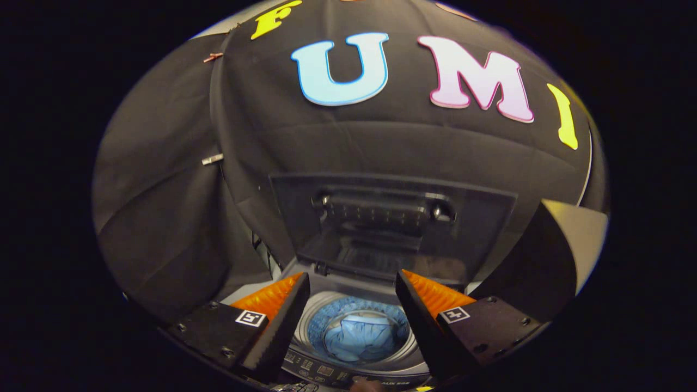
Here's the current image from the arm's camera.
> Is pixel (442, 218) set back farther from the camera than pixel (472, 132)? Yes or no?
No
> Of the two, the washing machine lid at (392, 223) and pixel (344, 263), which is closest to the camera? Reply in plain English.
Should be the washing machine lid at (392, 223).
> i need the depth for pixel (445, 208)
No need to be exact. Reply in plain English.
0.20 m, roughly.
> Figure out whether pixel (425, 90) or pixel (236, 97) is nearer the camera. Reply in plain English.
That's pixel (425, 90).
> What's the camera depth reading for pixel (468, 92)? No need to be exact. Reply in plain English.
About 0.31 m from the camera.
